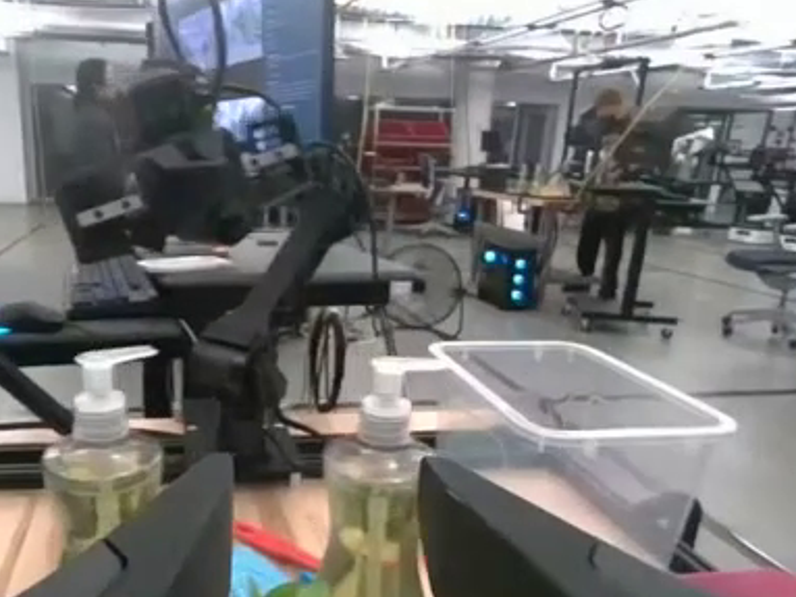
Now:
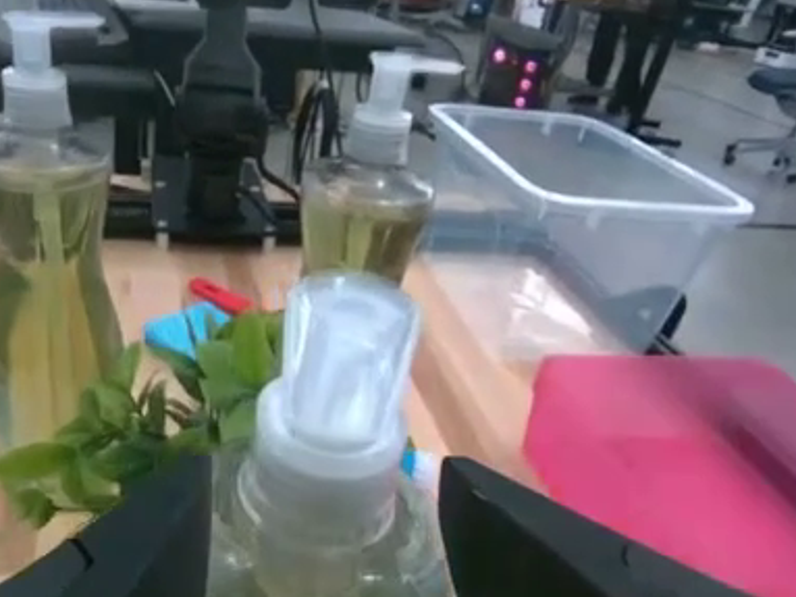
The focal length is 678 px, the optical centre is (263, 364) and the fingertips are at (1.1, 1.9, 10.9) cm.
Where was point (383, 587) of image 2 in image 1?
out of view
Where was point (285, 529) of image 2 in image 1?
out of view
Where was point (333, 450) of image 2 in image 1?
out of view
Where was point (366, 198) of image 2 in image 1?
[381, 478]
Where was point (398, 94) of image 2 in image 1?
[396, 389]
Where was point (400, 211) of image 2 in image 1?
[410, 484]
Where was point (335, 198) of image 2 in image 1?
[354, 478]
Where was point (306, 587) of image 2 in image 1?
out of view
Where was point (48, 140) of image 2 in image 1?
[110, 450]
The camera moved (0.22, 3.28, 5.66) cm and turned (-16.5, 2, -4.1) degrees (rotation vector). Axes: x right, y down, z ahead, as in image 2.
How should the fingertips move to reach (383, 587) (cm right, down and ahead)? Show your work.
In image 1: out of view, so can't triangulate
Depth by eye: about 12.6 cm
Right of the camera = (x - centre x) * depth / focal length = (383 - 263) * 12.6 / 678 = 2.2 cm
Down from the camera = (y - centre y) * depth / focal length = (587 - 364) * 12.6 / 678 = 4.1 cm
From the fingertips = (right, down, depth) - fingertips = (2.2, 4.1, 12.6) - (1.1, 1.9, 10.9) = (1.1, 2.2, 1.7) cm
Would the fingertips close on that exact spot? no
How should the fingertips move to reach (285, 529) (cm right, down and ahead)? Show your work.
In image 1: out of view, so can't triangulate
Depth by eye: about 11.9 cm
Right of the camera = (x - centre x) * depth / focal length = (285 - 263) * 11.9 / 678 = 0.4 cm
Down from the camera = (y - centre y) * depth / focal length = (529 - 364) * 11.9 / 678 = 2.9 cm
From the fingertips = (right, down, depth) - fingertips = (0.4, 2.9, 11.9) - (1.1, 1.9, 10.9) = (-0.7, 1.0, 1.0) cm
Would the fingertips close on that exact spot? maybe
